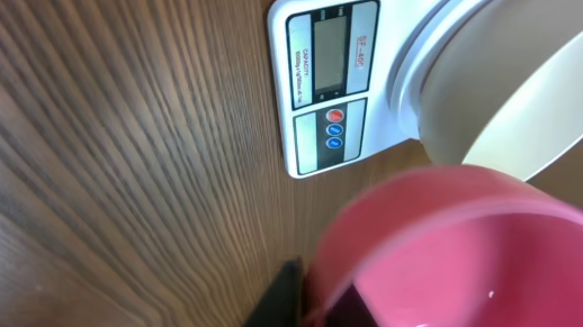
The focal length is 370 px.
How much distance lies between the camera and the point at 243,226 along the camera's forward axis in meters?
0.349

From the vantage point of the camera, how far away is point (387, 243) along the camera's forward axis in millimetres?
72

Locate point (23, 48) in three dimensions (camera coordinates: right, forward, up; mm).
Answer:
(-119, 167, 51)

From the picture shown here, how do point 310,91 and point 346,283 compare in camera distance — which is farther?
point 310,91

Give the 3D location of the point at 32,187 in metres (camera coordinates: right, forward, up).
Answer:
(-0.150, 0.221, -0.014)

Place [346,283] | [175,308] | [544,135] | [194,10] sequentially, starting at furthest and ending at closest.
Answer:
[175,308] → [544,135] → [194,10] → [346,283]

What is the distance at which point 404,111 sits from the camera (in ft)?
0.835

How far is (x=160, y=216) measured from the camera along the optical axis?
0.288m

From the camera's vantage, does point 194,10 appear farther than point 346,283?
Yes

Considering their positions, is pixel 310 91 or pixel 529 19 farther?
pixel 310 91

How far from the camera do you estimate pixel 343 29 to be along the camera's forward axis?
20.5 cm

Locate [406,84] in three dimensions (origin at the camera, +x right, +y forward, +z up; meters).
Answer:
(0.077, 0.236, 0.052)

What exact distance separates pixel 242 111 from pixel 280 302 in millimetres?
187

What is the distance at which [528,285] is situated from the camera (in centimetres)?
10.1

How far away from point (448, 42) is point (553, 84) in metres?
0.128

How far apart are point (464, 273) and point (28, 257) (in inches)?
10.99

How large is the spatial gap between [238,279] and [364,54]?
30.4 centimetres

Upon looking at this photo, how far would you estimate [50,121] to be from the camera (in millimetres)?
196

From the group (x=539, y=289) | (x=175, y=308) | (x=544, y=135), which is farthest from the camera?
(x=175, y=308)

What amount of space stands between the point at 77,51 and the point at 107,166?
0.080m

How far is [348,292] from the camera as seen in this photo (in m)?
0.074

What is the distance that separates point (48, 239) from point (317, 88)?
207mm

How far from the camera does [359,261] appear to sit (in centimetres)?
7.2
